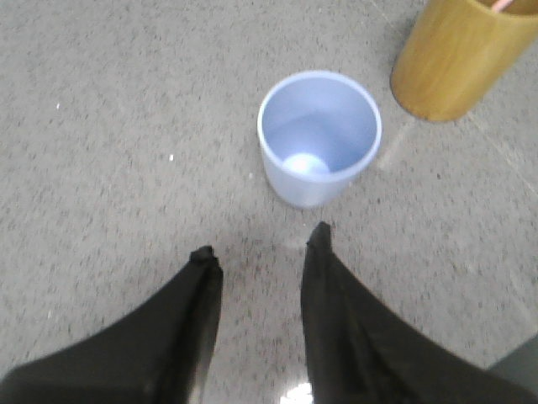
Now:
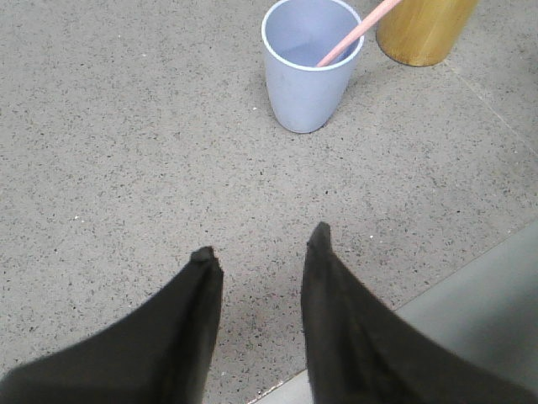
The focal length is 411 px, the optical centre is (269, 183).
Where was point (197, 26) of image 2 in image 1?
[183, 70]
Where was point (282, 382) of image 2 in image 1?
out of view
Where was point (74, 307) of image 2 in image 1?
out of view
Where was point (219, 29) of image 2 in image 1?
[210, 73]
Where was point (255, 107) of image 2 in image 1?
[251, 173]
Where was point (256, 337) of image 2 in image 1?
out of view
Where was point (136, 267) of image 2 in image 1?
hidden
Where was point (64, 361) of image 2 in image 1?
on the gripper
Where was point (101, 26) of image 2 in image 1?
[72, 71]
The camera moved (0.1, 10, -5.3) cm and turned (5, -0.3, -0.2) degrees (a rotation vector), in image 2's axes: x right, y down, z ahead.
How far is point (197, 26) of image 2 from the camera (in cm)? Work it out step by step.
Match in image 1: (183, 70)
Lens distortion: small
Corrected for the turn = (183, 70) rotated by (-5, 0.3, 0.2) degrees = (187, 108)
Disparity in y = 108 - 26 = 82 px
Pixels from centre = 108 - 183 = -75 px
Depth = (focal length * move down - pixels from centre * move ahead) / disparity = (411 * 10 - (-75) * (-5.3)) / 82 = (4110 - 397.5) / 82 = 3712.5 / 82 = 45.3 cm
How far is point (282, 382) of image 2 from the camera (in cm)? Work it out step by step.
Match in image 1: out of view, so can't triangulate
Depth by eye ≈ 30.2 cm
